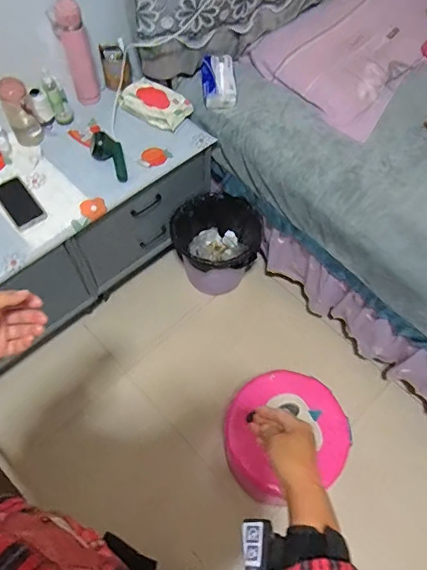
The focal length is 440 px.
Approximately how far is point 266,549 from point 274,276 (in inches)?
46.16

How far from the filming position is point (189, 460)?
1.32m

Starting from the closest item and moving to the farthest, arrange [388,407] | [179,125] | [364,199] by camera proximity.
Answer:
[364,199], [179,125], [388,407]

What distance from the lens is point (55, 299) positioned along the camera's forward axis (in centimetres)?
125.3

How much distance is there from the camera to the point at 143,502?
127.9cm

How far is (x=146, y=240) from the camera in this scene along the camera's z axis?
55.20 inches

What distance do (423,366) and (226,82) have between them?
971mm

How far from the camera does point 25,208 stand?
3.738 feet

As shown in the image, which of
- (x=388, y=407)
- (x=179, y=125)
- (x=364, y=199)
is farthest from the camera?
(x=388, y=407)

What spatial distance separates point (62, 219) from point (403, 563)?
141.5cm

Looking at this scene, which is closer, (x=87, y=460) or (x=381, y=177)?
(x=381, y=177)

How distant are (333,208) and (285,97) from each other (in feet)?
1.33

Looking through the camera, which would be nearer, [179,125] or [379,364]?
[179,125]

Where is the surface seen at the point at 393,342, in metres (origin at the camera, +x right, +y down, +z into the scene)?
(0.506, 0.161, 1.223)

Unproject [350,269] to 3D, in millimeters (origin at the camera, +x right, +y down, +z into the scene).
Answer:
(362, -41, 1148)

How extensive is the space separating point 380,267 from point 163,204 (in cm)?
64.7

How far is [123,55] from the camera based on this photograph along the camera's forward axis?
1.27 meters

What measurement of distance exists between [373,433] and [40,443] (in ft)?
3.42

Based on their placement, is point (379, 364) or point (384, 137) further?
point (379, 364)

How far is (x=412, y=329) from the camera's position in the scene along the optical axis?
3.683 ft

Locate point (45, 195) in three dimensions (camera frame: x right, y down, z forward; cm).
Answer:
(-44.9, -23.9, 116.8)

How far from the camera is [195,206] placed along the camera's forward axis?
1451 millimetres

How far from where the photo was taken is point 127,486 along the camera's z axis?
51.15 inches
